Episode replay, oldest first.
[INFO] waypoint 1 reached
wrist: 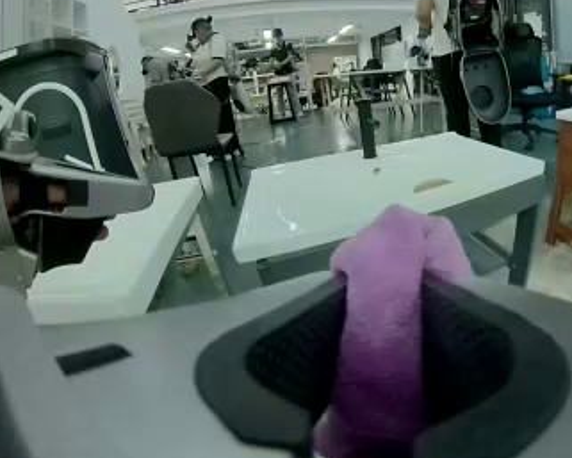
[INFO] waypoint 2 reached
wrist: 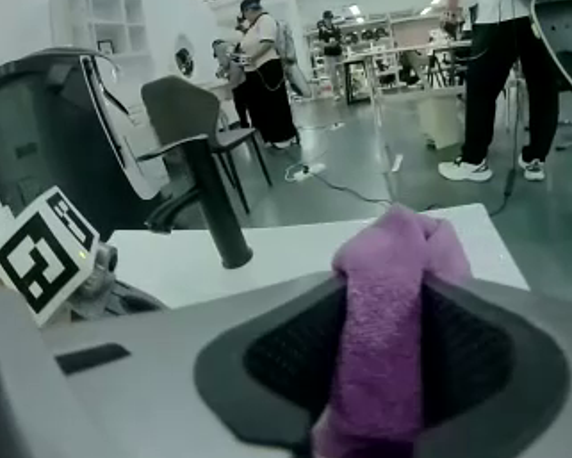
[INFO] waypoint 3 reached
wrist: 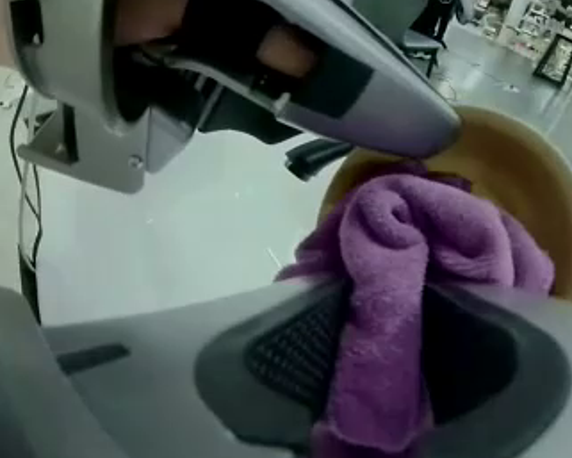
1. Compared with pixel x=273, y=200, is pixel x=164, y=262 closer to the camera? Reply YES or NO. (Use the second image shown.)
YES
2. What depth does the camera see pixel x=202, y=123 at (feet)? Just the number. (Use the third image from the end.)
4.6
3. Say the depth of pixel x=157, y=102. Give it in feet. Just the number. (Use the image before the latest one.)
4.0
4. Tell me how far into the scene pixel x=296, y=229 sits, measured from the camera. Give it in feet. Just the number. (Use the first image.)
1.6
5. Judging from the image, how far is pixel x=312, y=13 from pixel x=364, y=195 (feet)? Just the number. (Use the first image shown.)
18.4
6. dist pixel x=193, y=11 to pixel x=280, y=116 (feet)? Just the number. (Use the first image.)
8.9
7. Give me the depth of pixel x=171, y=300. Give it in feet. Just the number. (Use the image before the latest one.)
1.3
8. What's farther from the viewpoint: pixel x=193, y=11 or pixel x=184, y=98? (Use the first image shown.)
pixel x=193, y=11
